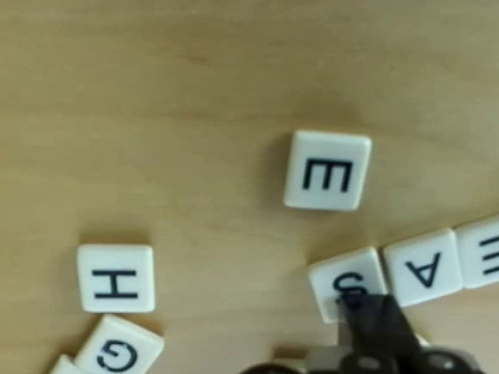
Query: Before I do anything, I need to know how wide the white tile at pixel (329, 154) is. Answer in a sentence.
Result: I'd put it at 0.7 in.
